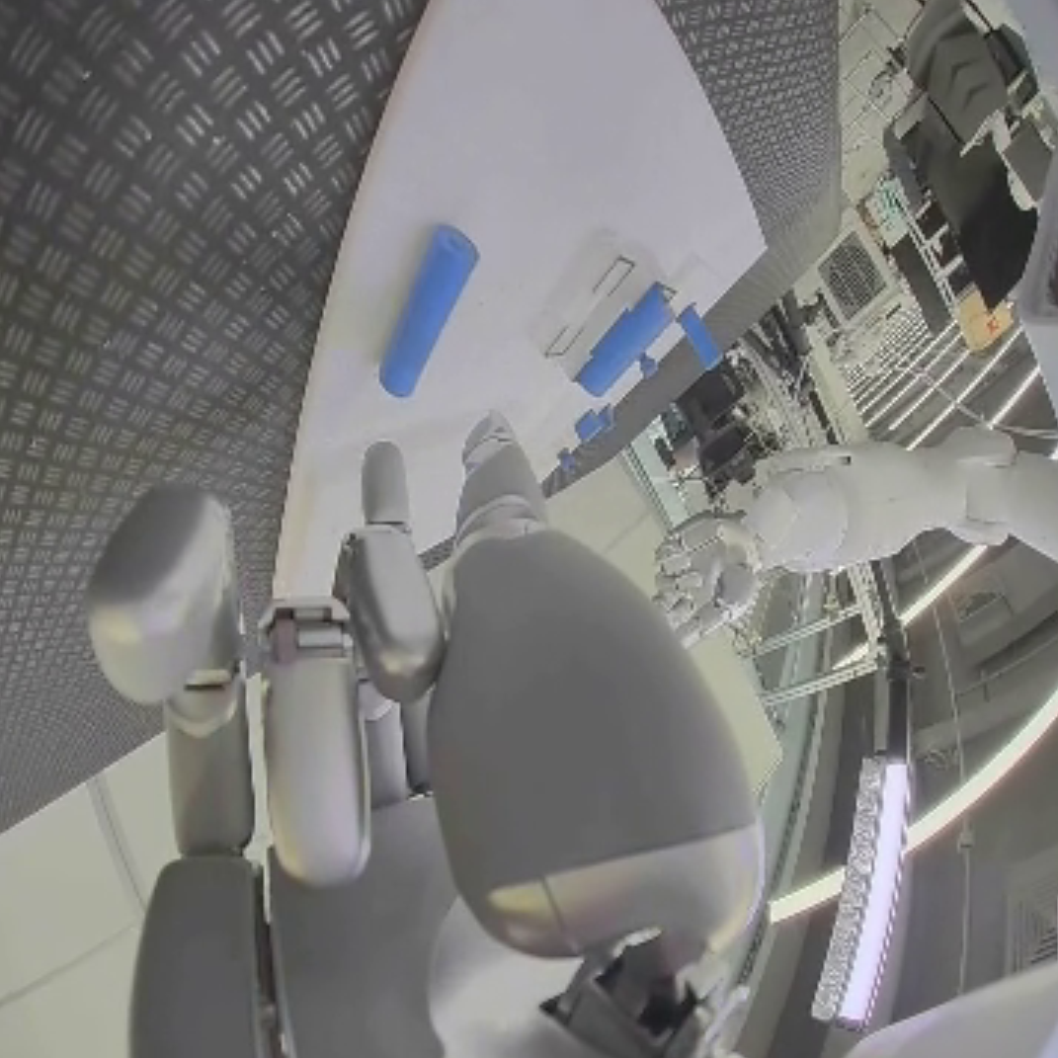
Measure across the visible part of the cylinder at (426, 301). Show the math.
Physical size ≈ 5.1 cm
Endpoints: (385, 385), (461, 231)
Size in pixels = √((461 - 385)² + (385 - 231)²) = 172 px
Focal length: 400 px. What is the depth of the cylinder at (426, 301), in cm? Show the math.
Distance from the camera = focal length · physical size / size in pixels = 400 · 5.1 / 172 = 11.9 cm
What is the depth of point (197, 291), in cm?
7.9
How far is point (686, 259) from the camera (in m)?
0.207
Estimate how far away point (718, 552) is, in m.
0.399
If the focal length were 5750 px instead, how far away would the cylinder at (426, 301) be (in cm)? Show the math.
Distance from the camera = focal length · physical size / size in pixels = 5750 · 5.1 / 172 = 170.5 cm
